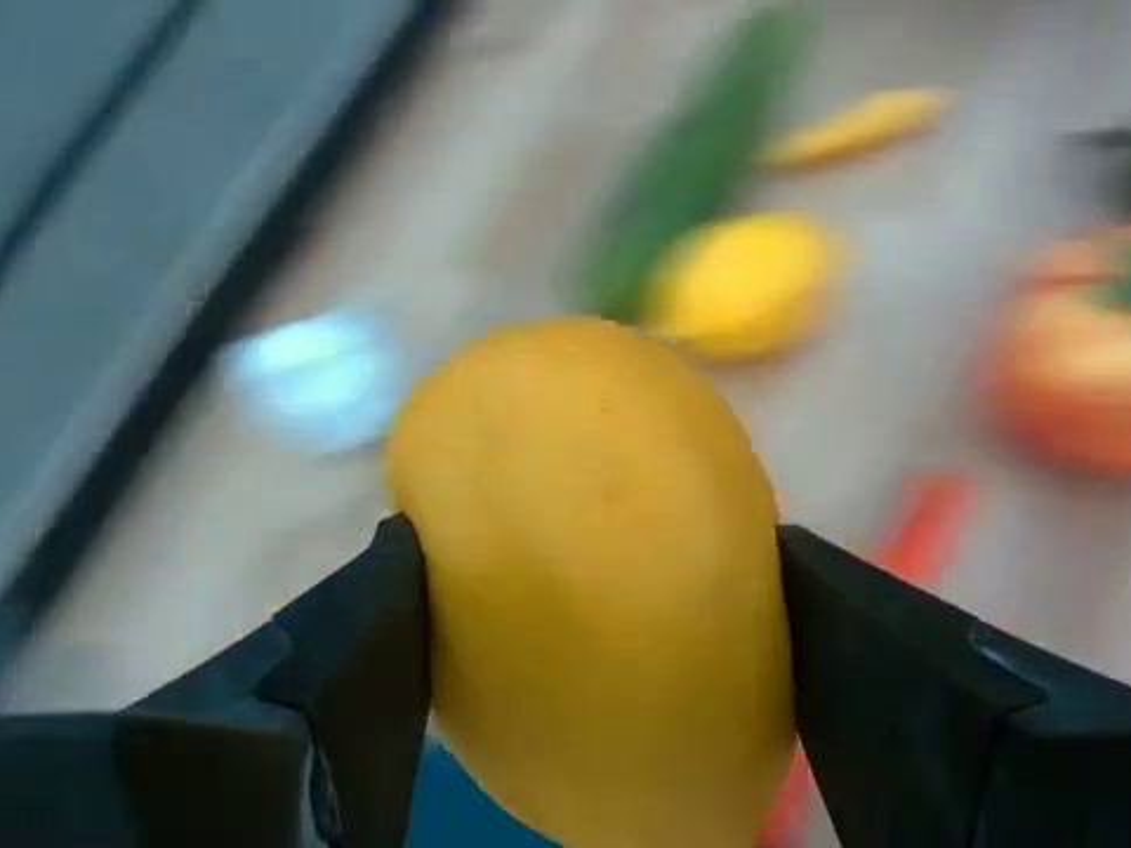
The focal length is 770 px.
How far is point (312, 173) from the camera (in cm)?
36.1
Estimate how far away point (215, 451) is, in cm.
33.2
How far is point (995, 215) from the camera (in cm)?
30.3
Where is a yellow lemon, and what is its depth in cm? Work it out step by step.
Pixel: (743, 283)
Edges: (651, 287), (832, 287)
Size in pixels = 832 - 651 = 181 px
Physical size: about 6.4 cm
Depth = focal length * physical size / size in pixels = 770 * 6.4 / 181 = 27.2 cm
